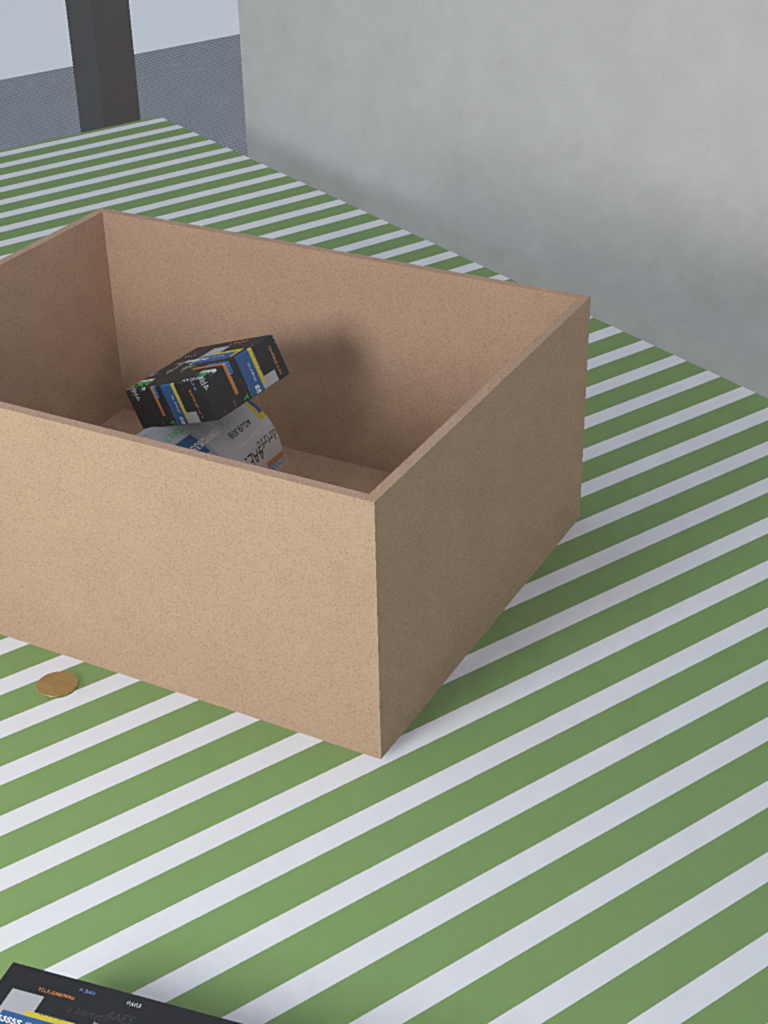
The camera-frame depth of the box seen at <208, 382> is 102 cm.
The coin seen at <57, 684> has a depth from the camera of 97 cm.
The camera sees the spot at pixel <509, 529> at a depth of 101 cm.
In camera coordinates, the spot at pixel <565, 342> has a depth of 102 cm.
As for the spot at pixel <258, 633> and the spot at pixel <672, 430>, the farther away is the spot at pixel <672, 430>.
